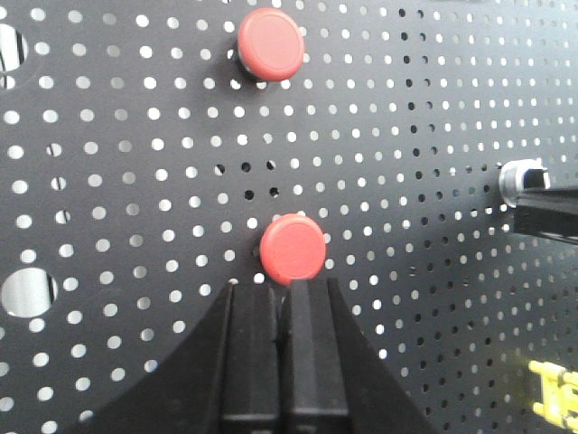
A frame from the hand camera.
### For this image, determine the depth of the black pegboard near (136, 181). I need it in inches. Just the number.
8.8

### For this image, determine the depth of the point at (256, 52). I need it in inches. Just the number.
9.0

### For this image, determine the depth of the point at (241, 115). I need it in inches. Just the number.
9.8

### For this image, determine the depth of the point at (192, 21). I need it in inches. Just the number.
9.3

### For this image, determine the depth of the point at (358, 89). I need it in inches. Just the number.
11.2

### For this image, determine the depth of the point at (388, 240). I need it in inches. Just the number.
11.6

